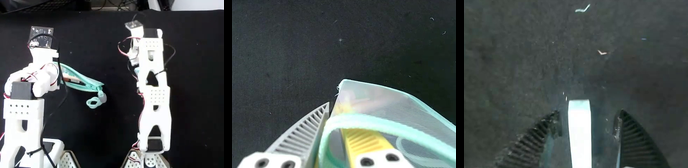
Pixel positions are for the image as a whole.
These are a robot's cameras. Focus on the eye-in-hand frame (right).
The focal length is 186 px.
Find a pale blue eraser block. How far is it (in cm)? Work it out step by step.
Location: (580, 134)
Edge pixels: (569, 137), (591, 136)
Size in pixels = √((591 - 569)² + (137 - 136)²) = 22 px
Real size ≈ 1.7 cm
Depth = focal length · real size / size in pixels = 186 · 1.7 / 22 = 14.4 cm
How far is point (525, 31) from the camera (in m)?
0.129
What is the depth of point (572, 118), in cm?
13.8
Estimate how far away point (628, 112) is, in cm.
15.3
